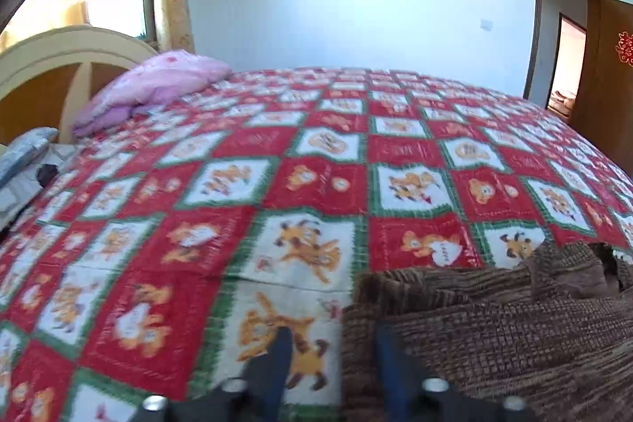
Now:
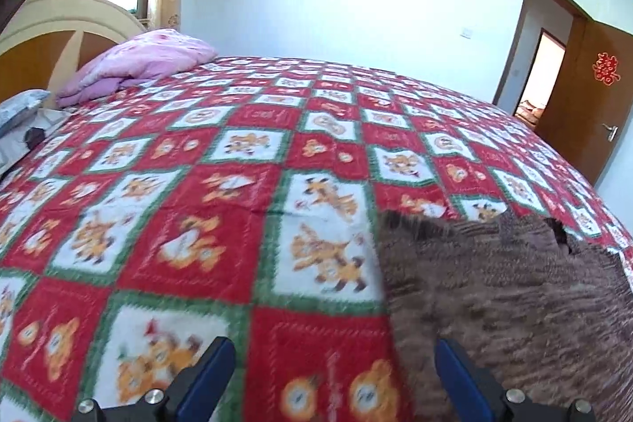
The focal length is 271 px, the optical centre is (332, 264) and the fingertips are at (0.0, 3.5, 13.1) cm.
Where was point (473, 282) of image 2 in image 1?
[466, 378]
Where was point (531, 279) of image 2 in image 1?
[558, 353]
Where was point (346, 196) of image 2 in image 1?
[329, 243]
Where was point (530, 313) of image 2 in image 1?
[550, 410]
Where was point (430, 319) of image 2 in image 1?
out of view
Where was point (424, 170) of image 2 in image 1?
[439, 192]
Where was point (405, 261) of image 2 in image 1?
[364, 361]
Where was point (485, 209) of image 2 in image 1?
[516, 241]
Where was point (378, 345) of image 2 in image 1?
out of view
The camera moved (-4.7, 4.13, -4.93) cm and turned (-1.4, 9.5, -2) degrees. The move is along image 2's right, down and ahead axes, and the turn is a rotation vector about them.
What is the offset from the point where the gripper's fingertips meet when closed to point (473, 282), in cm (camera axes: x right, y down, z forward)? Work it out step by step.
In image 1: (466, 378)
Lens distortion: too large to triangulate
Depth by eye ≈ 16.5 cm
Right of the camera ≈ 9.4 cm
Down from the camera ≈ 1.2 cm
Offset = (right, down, depth) - fingertips = (9.4, 1.2, 16.5) - (0.0, 3.5, 13.1) = (9.4, -2.3, 3.4) cm
Is that point where the fingertips would close? no
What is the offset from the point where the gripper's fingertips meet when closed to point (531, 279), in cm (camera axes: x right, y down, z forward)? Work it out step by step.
In image 1: (558, 353)
Lens distortion: too large to triangulate
Depth by eye ≈ 17.7 cm
Right of the camera ≈ 16.1 cm
Down from the camera ≈ 1.2 cm
Offset = (right, down, depth) - fingertips = (16.1, 1.2, 17.7) - (0.0, 3.5, 13.1) = (16.1, -2.3, 4.6) cm
Is that point where the fingertips would close? no
